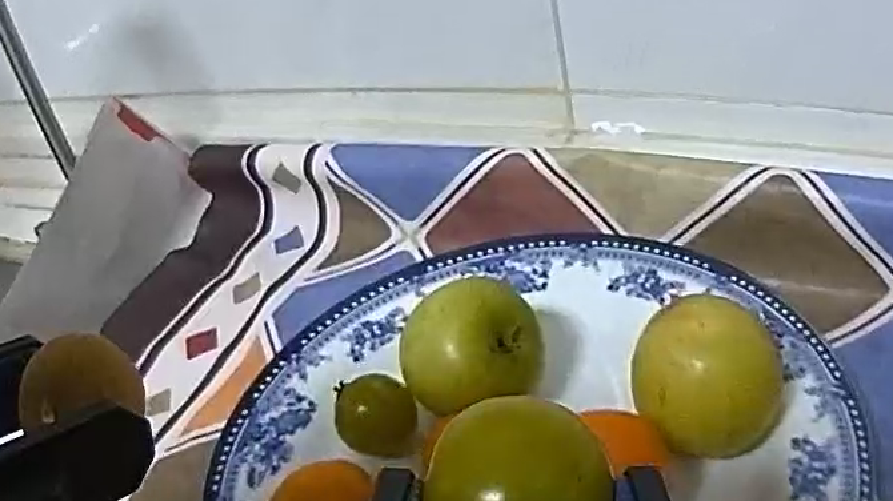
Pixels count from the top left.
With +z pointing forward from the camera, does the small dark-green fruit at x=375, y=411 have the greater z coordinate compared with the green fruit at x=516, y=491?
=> yes
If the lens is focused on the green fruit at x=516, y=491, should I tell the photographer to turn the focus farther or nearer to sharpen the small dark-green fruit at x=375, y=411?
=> farther
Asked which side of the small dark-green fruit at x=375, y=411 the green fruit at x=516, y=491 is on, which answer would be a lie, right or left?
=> left
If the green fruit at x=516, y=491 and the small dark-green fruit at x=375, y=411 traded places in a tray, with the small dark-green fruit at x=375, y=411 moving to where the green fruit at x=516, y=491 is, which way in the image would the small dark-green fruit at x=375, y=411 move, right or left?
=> right
